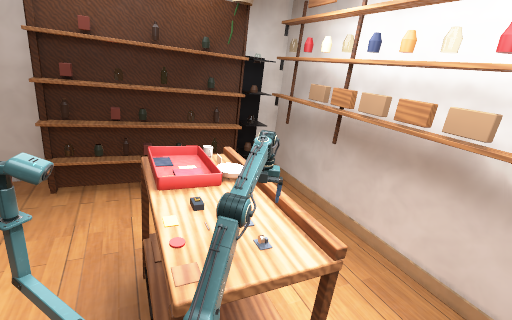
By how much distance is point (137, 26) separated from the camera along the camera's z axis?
306.0 centimetres

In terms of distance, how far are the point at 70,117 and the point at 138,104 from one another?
0.740 metres

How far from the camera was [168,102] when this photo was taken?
11.419ft

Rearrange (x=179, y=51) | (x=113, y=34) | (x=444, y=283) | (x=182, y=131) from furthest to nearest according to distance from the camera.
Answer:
1. (x=182, y=131)
2. (x=179, y=51)
3. (x=113, y=34)
4. (x=444, y=283)

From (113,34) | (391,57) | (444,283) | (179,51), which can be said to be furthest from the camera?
(179,51)

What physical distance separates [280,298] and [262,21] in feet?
12.165

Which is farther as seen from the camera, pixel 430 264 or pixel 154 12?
pixel 154 12

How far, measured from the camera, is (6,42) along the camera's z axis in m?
2.932

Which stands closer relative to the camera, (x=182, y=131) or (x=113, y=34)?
(x=113, y=34)

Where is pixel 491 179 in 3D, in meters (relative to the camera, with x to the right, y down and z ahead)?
(1.747, 0.145, 2.002)

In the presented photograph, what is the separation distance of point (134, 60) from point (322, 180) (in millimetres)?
2800

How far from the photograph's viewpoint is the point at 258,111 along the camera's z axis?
4237mm

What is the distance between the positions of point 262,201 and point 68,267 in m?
1.829

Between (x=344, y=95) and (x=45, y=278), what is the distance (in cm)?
301.8

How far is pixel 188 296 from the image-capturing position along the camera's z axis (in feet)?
2.662

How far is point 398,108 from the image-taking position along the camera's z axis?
220.5 centimetres

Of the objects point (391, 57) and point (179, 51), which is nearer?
point (391, 57)

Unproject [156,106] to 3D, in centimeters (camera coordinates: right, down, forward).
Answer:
(-126.7, -68.1, 343.4)

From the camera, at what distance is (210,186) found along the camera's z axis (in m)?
1.548

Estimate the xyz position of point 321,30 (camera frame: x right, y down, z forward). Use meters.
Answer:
(0.875, -1.730, 3.604)

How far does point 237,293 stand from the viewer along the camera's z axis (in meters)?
0.872

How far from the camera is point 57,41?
2805mm

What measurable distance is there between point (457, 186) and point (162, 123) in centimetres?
319.4
